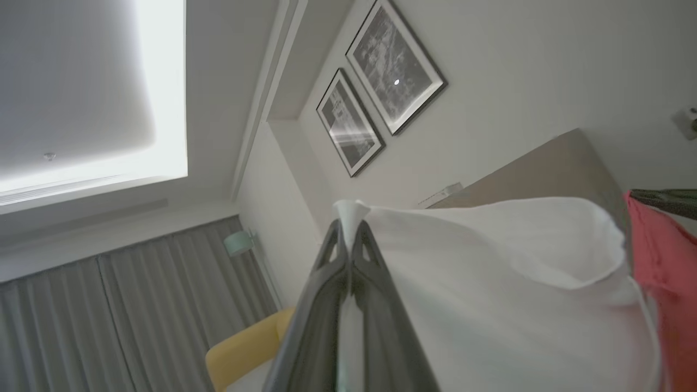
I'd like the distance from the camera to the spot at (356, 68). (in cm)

156 centimeters

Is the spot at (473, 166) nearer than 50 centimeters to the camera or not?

no

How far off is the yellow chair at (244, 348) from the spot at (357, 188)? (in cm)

175 centimeters

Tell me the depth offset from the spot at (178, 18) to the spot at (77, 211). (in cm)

97 centimeters

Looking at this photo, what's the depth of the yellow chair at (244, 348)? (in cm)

231 centimeters

